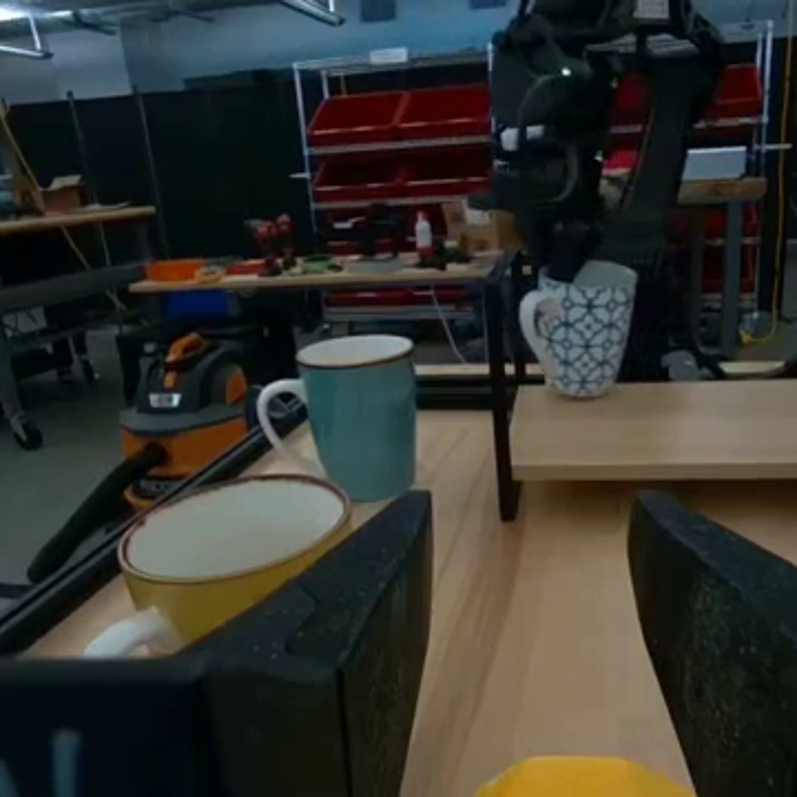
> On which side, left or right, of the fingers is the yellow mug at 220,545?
Confirmed: left.
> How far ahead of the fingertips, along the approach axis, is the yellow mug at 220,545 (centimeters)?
About 15 cm.
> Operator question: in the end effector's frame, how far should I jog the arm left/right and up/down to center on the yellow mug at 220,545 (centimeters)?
The gripper should go 11 cm to the left and 10 cm down.
